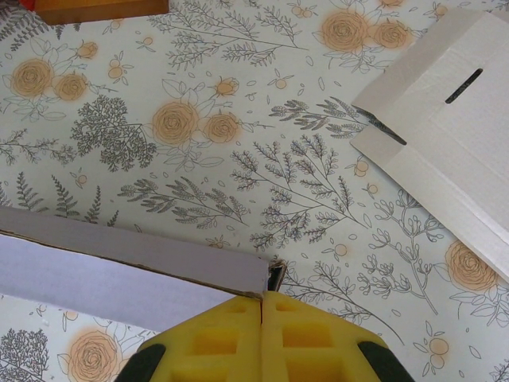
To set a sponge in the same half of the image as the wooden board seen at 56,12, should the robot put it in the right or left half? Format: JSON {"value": "left"}
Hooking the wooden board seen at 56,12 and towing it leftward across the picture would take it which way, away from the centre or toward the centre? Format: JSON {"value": "away from the centre"}
